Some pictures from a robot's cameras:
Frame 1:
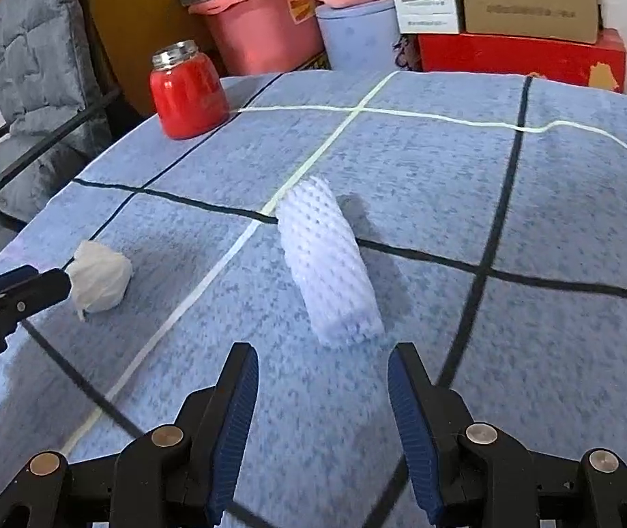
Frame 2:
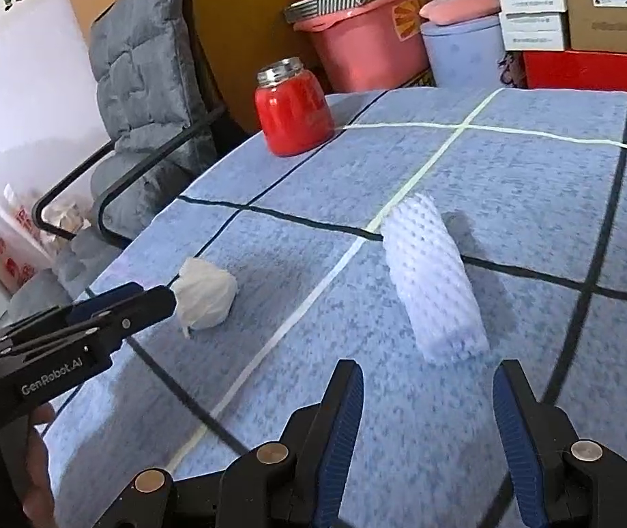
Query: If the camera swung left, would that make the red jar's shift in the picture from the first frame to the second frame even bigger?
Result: yes
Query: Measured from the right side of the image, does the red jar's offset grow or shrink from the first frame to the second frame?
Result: shrink
